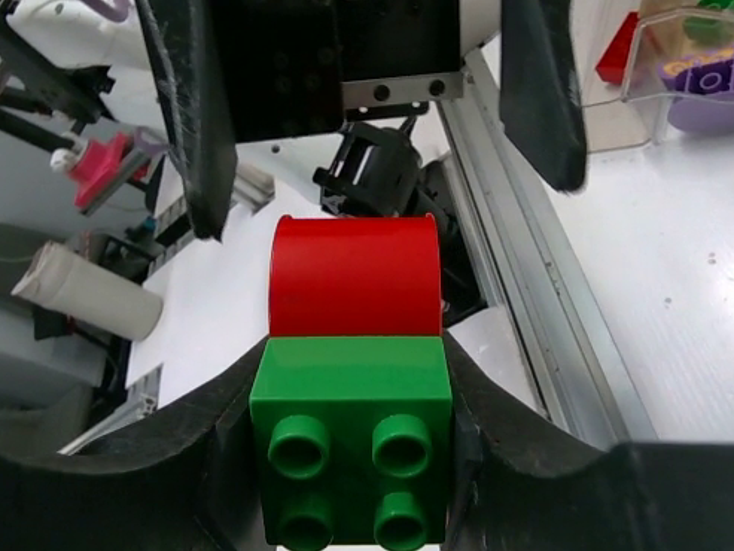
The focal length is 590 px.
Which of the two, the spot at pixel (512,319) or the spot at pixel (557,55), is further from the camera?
spot at pixel (512,319)
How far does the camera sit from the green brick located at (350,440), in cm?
9.2
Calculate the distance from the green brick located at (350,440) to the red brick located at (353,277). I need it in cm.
3.0
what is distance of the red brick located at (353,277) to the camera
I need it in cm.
10.7
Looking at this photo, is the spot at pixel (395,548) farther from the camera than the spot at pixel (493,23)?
No
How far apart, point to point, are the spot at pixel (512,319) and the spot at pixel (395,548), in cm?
40.7
